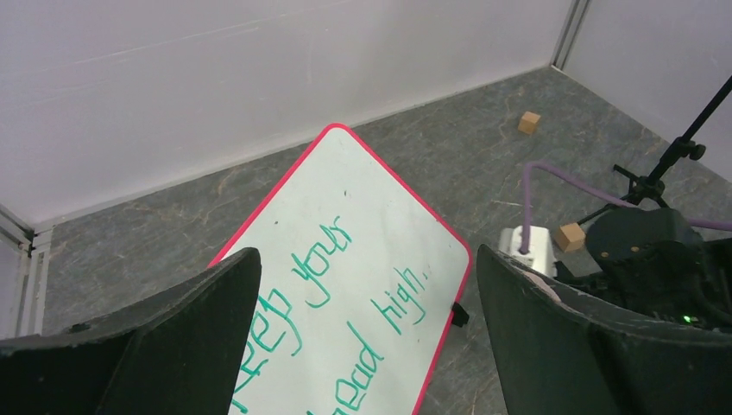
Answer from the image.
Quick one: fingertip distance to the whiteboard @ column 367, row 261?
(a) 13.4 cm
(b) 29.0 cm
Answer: b
